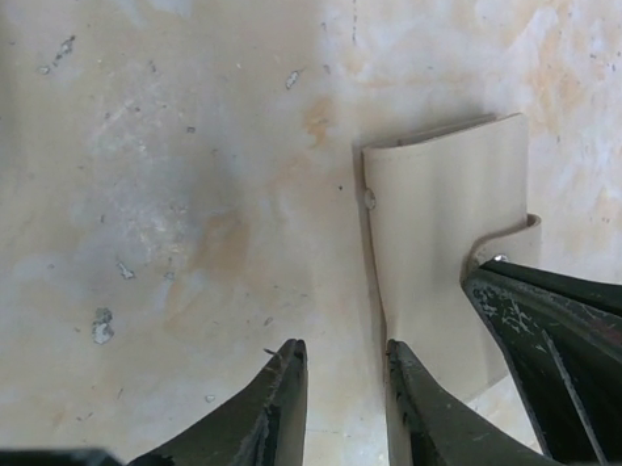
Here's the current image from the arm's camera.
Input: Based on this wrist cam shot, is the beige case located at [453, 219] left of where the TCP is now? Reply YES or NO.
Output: NO.
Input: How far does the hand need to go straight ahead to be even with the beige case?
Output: About 6.1 centimeters.
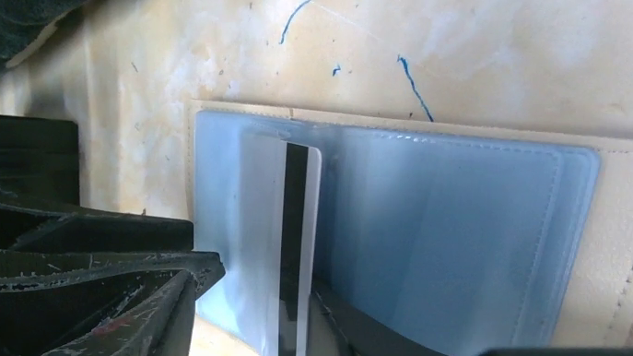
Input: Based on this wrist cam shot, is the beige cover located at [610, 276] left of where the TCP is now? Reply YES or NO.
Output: NO.
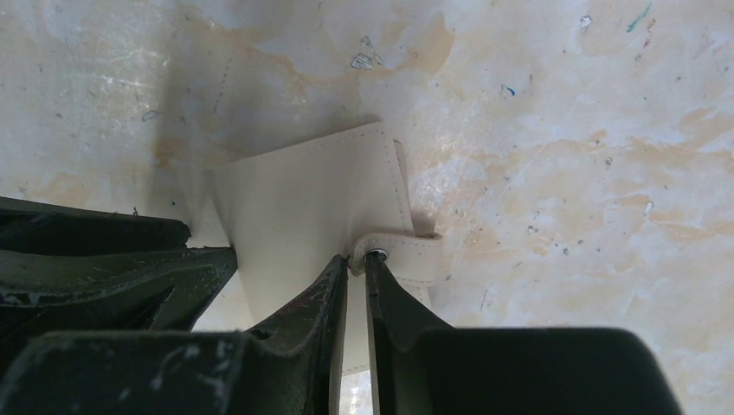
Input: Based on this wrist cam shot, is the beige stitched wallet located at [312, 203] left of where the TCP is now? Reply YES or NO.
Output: YES.
